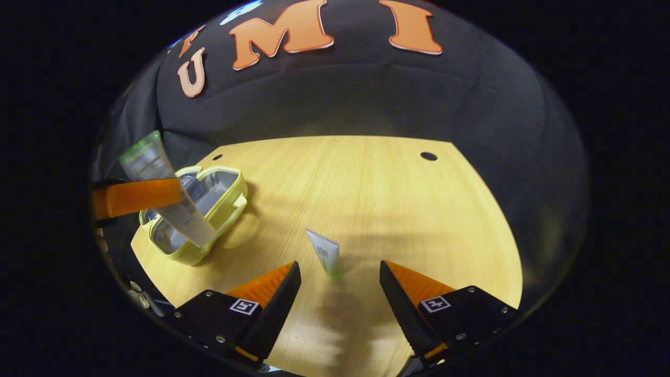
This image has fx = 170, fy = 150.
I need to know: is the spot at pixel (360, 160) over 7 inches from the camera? Yes
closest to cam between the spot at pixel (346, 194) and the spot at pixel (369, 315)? The spot at pixel (369, 315) is closer to the camera.
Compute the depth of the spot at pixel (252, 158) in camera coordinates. 22.6 inches, roughly.
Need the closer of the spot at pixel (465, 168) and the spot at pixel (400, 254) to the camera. Looks like the spot at pixel (400, 254).
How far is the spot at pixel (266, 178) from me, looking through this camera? Somewhere near 17.8 inches.
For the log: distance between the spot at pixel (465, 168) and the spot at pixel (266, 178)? Best guess: 23.4 inches.
